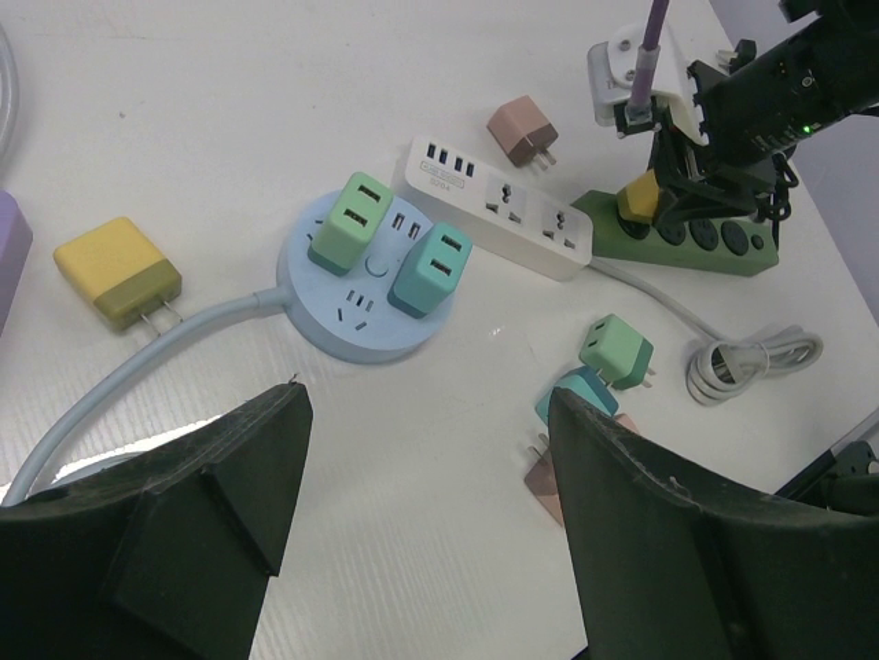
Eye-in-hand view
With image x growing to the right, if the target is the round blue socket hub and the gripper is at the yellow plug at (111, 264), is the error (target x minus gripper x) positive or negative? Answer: Positive
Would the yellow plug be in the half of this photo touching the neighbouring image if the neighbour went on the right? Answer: No
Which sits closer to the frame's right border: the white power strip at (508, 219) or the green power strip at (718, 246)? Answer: The green power strip
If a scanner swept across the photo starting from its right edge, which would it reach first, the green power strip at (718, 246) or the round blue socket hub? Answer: The green power strip
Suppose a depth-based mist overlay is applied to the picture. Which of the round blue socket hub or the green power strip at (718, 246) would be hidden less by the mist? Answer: The round blue socket hub
